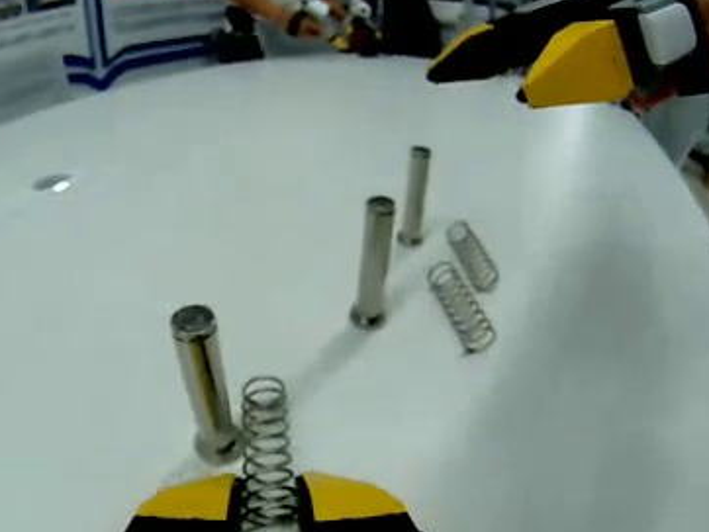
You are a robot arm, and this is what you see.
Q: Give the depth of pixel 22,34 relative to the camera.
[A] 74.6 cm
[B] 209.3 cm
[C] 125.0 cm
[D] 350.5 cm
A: [C]
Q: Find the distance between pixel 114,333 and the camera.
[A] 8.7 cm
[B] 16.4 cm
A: [B]
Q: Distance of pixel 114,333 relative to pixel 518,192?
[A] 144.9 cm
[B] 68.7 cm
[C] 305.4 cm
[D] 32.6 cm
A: [D]
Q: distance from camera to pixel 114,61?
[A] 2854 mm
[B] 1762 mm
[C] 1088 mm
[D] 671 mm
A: [B]
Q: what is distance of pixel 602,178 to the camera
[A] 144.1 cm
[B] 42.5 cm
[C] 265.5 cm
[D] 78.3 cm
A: [B]
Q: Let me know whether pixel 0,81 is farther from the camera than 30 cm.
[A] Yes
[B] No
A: [A]
